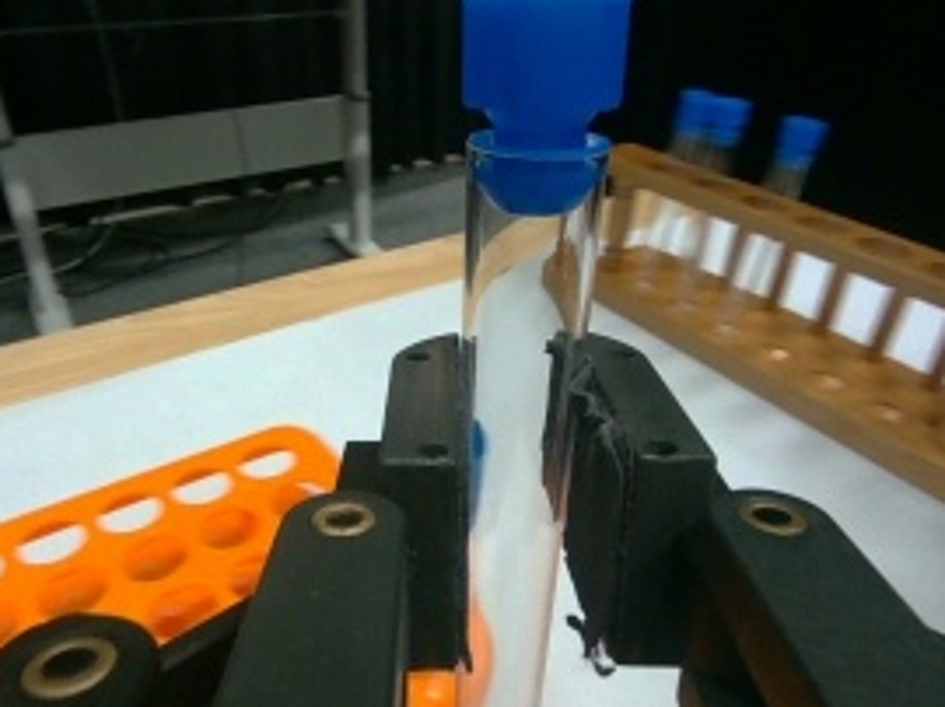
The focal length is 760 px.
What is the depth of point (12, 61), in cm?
161.4
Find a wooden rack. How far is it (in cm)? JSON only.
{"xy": [908, 414], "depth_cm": 34.3}
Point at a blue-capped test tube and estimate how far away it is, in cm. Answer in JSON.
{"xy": [540, 33], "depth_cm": 6.3}
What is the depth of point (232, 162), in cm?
169.8
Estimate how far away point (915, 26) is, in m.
0.974
